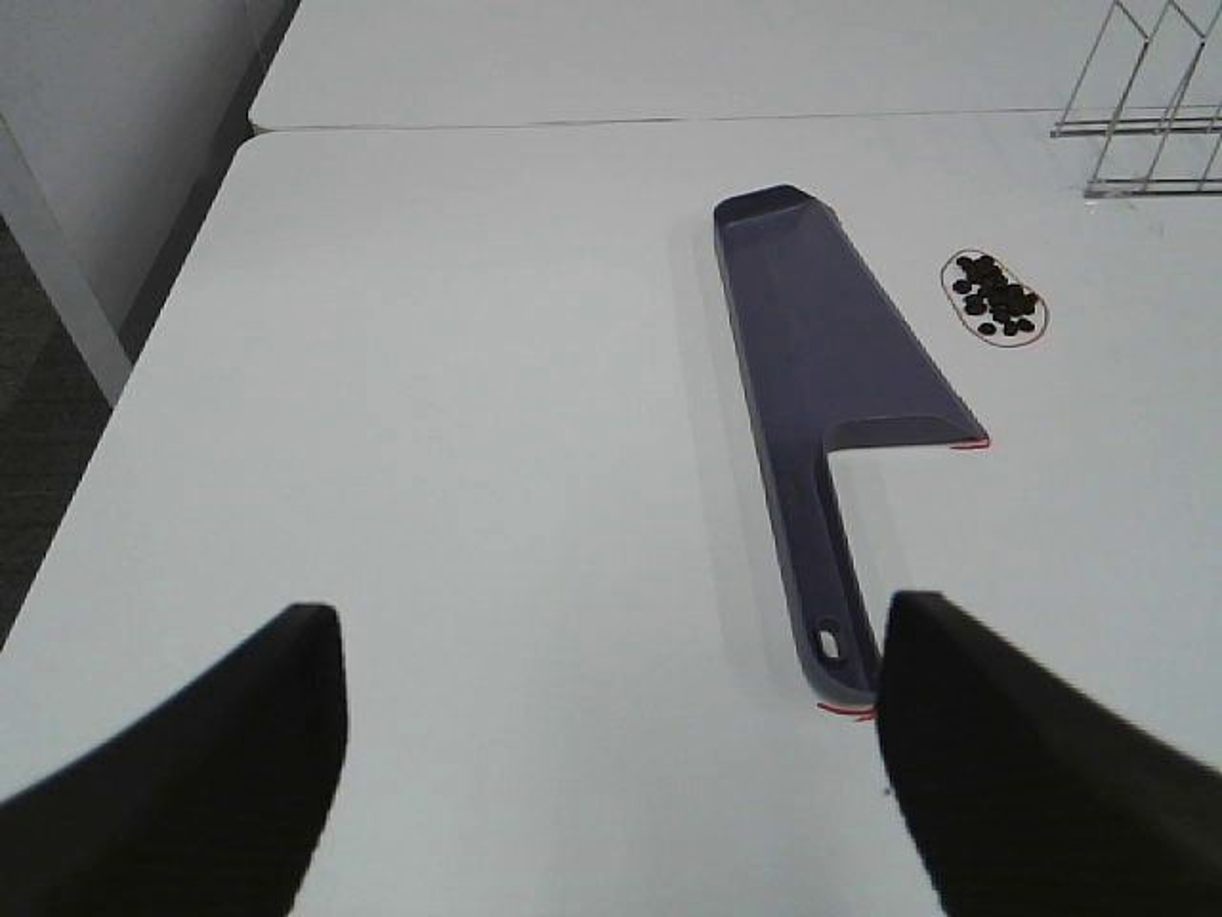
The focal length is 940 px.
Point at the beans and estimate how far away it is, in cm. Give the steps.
Location: (997, 298)
Edges: (953, 289), (1039, 303)
Size in the image = sqrt((1039 - 953)**2 + (303 - 289)**2) = 87 px
Physical size ~ 4.6 cm
Depth = focal length * physical size / size in the image = 940 * 4.6 / 87 = 49.7 cm
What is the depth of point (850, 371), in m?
0.49
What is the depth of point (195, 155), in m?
0.70
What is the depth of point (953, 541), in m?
0.43
